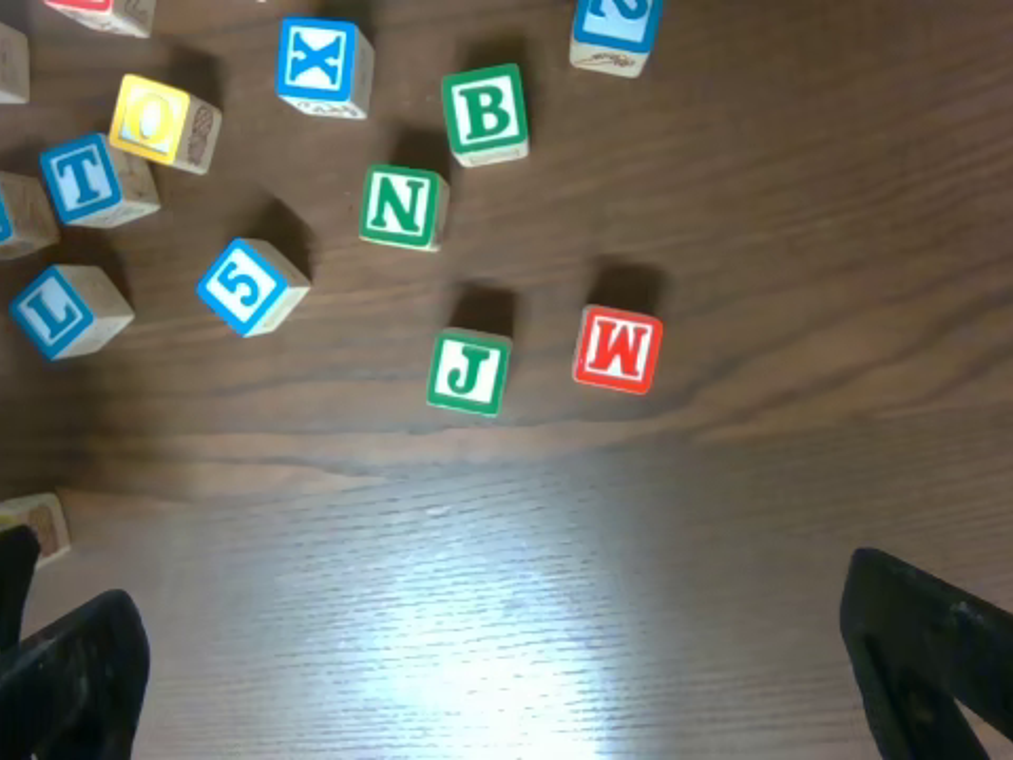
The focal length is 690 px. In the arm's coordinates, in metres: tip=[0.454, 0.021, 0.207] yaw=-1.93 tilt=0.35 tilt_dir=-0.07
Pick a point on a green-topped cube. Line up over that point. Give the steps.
Green-topped cube: at (404, 210)
Going straight down, the gripper lands at: (522, 412)
Error right in the picture ≈ -0.047 m
Error up in the picture ≈ 0.084 m
Picture right, in the arm's axes = (cos(yaw), sin(yaw)) = (cos(-1.93), sin(-1.93)) = (-0.352, -0.936)
Picture up, in the arm's axes = (-sin(yaw), cos(yaw)) = (0.936, -0.352)
Move = error right * picture right + error up * picture up = -0.047 * (-0.352, -0.936) + 0.084 * (0.936, -0.352) = (0.095, 0.014) m
Target = tip + move = (0.454, 0.021) + (0.095, 0.014) = (0.549, 0.035) m
Length of the move = sqrt(0.095^2 + 0.014^2) = 0.096 m
Already lined up (within 0.02 m)? 0.096 >= 0.02, so no
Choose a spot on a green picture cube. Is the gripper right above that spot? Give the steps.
Green picture cube: at (484, 93)
Going straight down, the gripper lands at: (522, 412)
Error right in the picture ≈ -0.015 m
Error up in the picture ≈ 0.128 m
Picture right, in the arm's axes = (cos(yaw), sin(yaw)) = (cos(-1.93), sin(-1.93)) = (-0.352, -0.936)
Picture up, in the arm's axes = (-sin(yaw), cos(yaw)) = (0.936, -0.352)
Move = error right * picture right + error up * picture up = -0.015 * (-0.352, -0.936) + 0.128 * (0.936, -0.352) = (0.125, -0.031) m
Target = tip + move = (0.454, 0.021) + (0.125, -0.031) = (0.579, -0.010) m
Length of the move = sqrt(0.125^2 + (-0.031)^2) = 0.129 m
Lined up (within 0.02 m)? 0.129 >= 0.02, so no
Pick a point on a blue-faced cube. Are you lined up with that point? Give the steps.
Blue-faced cube: at (323, 77)
Going straight down, the gripper lands at: (522, 412)
Error right in the picture ≈ -0.078 m
Error up in the picture ≈ 0.135 m
Picture right, in the arm's axes = (cos(yaw), sin(yaw)) = (cos(-1.93), sin(-1.93)) = (-0.352, -0.936)
Picture up, in the arm's axes = (-sin(yaw), cos(yaw)) = (0.936, -0.352)
Move = error right * picture right + error up * picture up = -0.078 * (-0.352, -0.936) + 0.135 * (0.936, -0.352) = (0.154, 0.025) m
Target = tip + move = (0.454, 0.021) + (0.154, 0.025) = (0.608, 0.046) m
Length of the move = sqrt(0.154^2 + 0.025^2) = 0.156 m
Lined up (within 0.02 m)? 0.156 >= 0.02, so no
